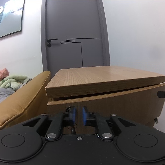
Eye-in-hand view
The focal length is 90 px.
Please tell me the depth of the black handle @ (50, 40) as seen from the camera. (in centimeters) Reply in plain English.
The black handle @ (50, 40) sits 109.2 cm from the camera.
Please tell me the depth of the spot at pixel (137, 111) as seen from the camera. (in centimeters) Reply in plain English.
The spot at pixel (137, 111) sits 19.9 cm from the camera.
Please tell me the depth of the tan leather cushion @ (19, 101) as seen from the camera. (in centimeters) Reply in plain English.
The tan leather cushion @ (19, 101) sits 18.2 cm from the camera.
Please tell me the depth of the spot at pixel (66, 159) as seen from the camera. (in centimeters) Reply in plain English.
The spot at pixel (66, 159) sits 3.7 cm from the camera.
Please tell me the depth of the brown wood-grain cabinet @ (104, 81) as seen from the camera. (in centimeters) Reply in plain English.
The brown wood-grain cabinet @ (104, 81) sits 20.3 cm from the camera.
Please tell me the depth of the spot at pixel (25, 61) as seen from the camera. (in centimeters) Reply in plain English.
The spot at pixel (25, 61) sits 102.9 cm from the camera.
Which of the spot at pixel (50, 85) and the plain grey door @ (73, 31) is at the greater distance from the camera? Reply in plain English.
Between the spot at pixel (50, 85) and the plain grey door @ (73, 31), the more distant from the lens is the plain grey door @ (73, 31).
